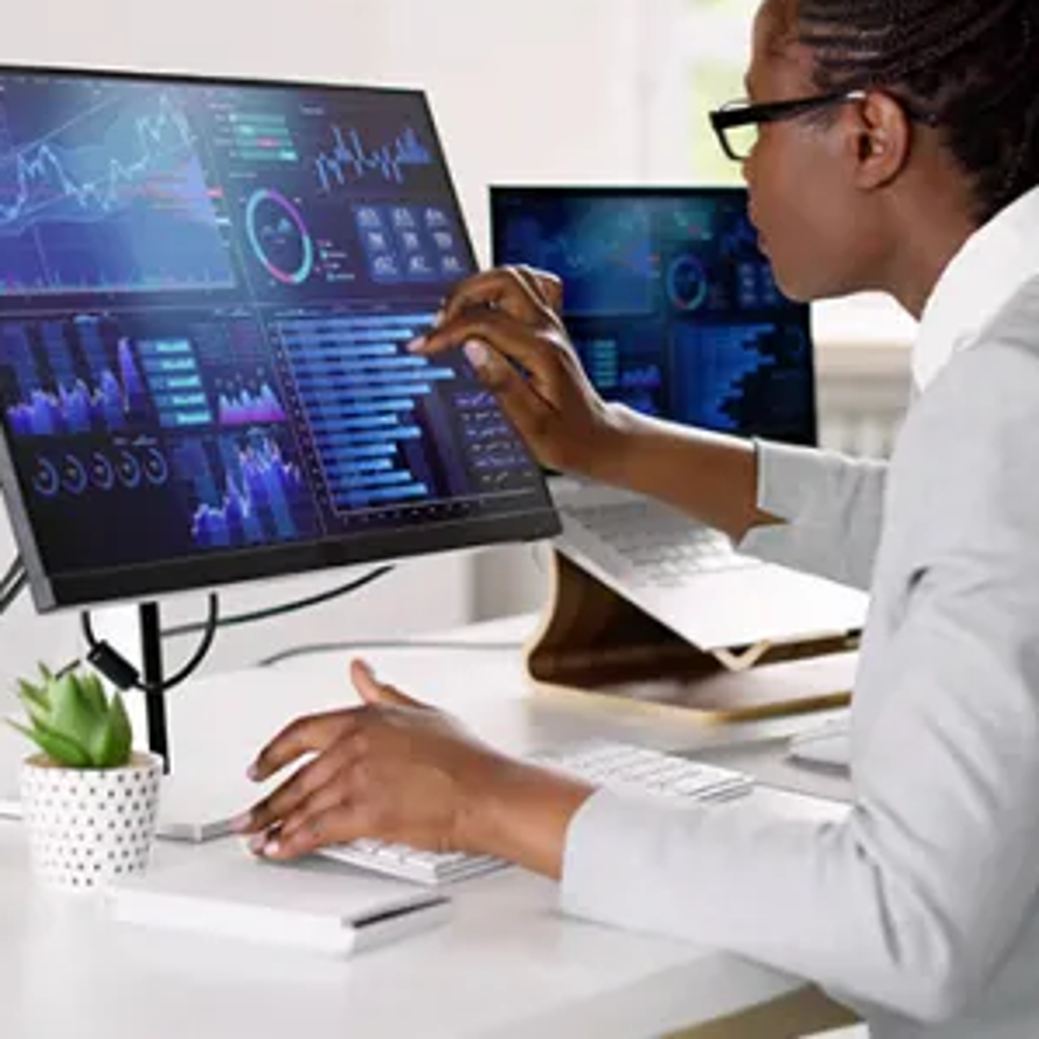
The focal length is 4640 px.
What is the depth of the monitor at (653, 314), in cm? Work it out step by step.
Endpoints: (490, 188), (817, 439)
Physical span ≈ 29.2 cm
Span in the image = √((817 - 490)² + (439 - 188)²) = 412 px
Distance = focal length × physical span / span in the image = 4640 × 29.2 / 412 = 328.9 cm
